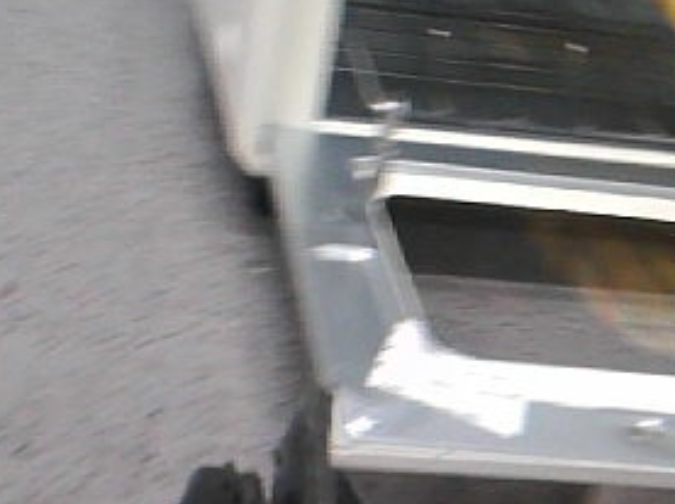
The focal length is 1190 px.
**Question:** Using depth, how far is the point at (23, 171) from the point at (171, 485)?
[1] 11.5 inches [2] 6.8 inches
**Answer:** 2

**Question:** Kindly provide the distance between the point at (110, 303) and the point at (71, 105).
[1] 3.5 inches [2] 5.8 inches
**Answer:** 2

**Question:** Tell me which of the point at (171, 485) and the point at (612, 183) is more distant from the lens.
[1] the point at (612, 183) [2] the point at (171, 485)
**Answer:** 1

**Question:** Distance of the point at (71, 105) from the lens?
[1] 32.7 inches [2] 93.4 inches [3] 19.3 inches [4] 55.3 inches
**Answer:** 3

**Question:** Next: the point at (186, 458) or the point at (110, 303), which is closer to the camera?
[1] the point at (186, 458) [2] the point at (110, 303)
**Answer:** 1

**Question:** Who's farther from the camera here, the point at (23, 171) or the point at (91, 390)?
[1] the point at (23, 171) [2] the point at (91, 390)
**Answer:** 1

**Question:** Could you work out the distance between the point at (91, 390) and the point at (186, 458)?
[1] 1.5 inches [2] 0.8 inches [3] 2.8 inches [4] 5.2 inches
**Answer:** 1

